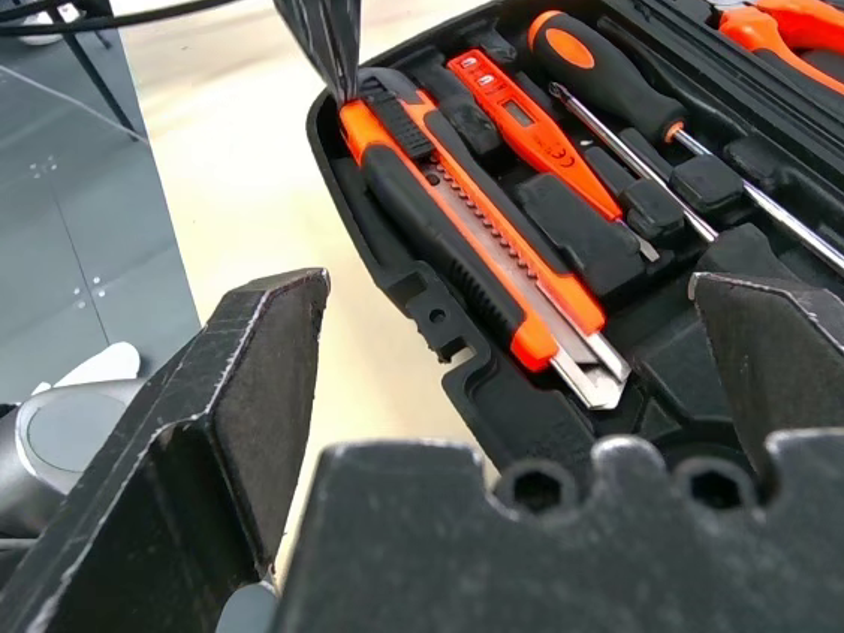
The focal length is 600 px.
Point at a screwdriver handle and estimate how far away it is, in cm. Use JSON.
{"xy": [573, 53], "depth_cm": 23.9}
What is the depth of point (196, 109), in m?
0.289
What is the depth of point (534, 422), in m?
0.161
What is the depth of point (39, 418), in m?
0.324
